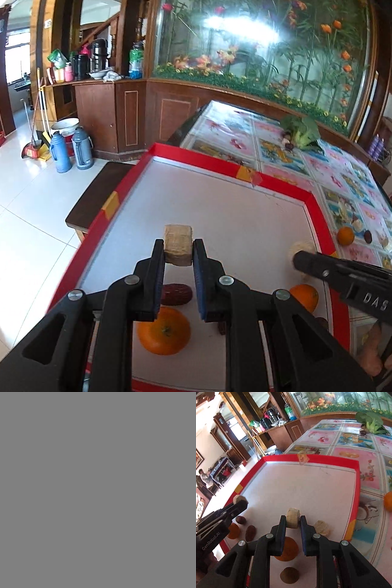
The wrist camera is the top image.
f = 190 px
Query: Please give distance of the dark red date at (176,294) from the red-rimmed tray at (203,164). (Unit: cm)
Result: 17.6
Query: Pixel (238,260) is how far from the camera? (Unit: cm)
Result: 16.5
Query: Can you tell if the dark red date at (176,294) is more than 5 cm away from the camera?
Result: Yep.
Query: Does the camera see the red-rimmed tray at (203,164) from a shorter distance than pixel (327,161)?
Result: Yep.
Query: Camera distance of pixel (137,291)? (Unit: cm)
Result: 6.6
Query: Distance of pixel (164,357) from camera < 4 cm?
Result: Nope.
